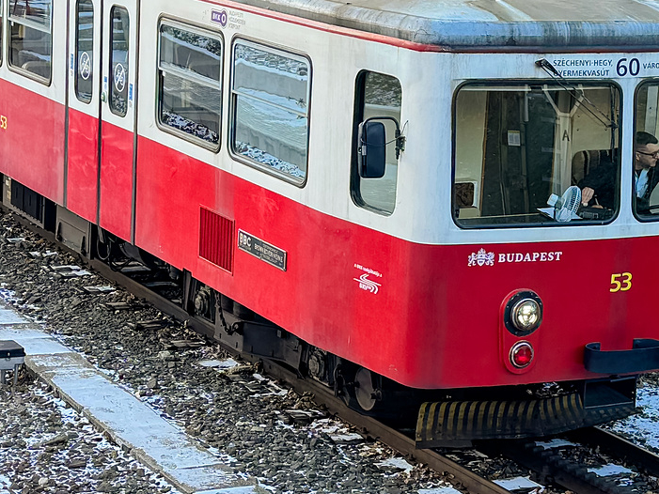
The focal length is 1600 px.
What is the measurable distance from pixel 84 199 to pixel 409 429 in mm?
3808

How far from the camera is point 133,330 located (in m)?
11.7

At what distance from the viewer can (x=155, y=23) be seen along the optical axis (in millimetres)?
10779

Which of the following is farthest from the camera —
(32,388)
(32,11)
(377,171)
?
(32,11)

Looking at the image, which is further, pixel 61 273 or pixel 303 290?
pixel 61 273

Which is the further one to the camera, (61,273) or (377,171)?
(61,273)

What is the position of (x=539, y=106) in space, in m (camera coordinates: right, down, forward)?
(1.10, -0.74, 8.39)

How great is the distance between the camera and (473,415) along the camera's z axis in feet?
29.8

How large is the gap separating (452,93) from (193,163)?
2.73 meters

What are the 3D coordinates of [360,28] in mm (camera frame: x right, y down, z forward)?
(166, -1163, 8482)

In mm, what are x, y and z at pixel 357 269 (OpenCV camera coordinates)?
(151, 117, 8689)

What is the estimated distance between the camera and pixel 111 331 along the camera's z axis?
1166 centimetres

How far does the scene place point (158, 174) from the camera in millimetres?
10918

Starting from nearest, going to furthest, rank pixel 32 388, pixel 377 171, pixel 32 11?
1. pixel 377 171
2. pixel 32 388
3. pixel 32 11

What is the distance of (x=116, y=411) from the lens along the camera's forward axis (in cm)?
1000

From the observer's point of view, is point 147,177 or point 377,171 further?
point 147,177

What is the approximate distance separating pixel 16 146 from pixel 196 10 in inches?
148

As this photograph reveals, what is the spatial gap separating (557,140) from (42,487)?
336cm

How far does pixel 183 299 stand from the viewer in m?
11.7

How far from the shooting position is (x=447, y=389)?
8.95m

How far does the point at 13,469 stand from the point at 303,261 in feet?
6.59

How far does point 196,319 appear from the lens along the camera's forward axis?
11.4 meters

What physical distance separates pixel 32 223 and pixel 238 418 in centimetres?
507
